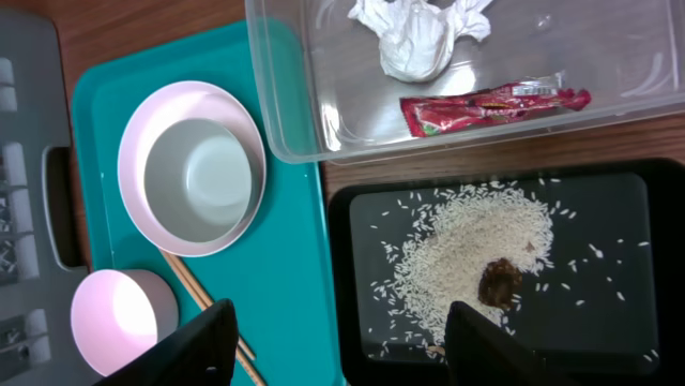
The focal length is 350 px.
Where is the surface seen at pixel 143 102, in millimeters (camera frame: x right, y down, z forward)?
(-218, -99, 384)

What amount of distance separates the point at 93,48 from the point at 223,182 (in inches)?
9.95

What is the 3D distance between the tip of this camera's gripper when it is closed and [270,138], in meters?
0.18

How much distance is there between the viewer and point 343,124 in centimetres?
34.1

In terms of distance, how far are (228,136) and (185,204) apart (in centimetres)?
9.0

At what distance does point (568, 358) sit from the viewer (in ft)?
0.97

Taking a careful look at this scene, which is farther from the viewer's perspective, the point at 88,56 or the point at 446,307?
the point at 88,56

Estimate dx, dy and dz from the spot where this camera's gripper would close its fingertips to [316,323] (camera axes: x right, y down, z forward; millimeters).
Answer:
(-24, 101, 263)

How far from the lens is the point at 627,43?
0.897ft

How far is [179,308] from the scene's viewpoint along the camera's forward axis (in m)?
0.40

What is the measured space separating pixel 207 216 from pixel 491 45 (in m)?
0.33

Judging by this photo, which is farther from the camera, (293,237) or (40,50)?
(40,50)

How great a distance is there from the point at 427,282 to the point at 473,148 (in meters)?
0.13

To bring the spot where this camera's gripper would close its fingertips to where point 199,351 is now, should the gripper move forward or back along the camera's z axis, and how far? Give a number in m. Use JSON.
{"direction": "back", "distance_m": 0.023}

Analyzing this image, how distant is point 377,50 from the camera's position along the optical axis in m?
0.33

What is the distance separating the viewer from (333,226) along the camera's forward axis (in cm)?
33.3

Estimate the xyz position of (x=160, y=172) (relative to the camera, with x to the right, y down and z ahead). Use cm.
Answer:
(-19.1, -2.1, 36.8)

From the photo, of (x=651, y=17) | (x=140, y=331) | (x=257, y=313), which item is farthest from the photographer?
(x=140, y=331)

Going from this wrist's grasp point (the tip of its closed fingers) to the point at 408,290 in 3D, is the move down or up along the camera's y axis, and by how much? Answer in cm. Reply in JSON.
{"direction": "down", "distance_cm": 5.9}

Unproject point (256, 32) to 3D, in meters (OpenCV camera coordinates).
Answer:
(-0.062, -0.118, 0.256)

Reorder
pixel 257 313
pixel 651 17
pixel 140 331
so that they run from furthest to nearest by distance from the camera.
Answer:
pixel 140 331, pixel 257 313, pixel 651 17

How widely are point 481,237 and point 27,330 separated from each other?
488 millimetres

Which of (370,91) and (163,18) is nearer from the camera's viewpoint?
(370,91)

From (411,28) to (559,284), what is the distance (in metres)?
0.25

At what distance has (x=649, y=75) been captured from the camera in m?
0.27

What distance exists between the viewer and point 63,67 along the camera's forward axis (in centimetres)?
44.4

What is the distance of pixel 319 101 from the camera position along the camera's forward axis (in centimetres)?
34.7
